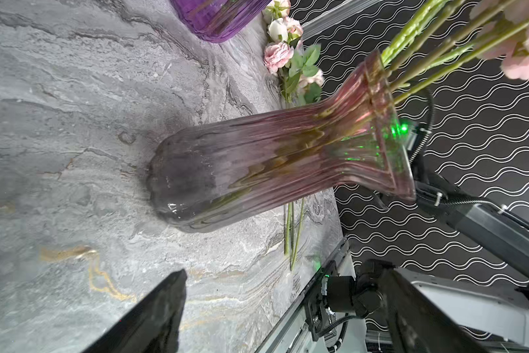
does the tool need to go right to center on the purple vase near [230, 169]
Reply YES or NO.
NO
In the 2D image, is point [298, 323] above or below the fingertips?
below
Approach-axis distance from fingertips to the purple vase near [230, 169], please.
8.6 cm
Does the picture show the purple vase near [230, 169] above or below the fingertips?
above
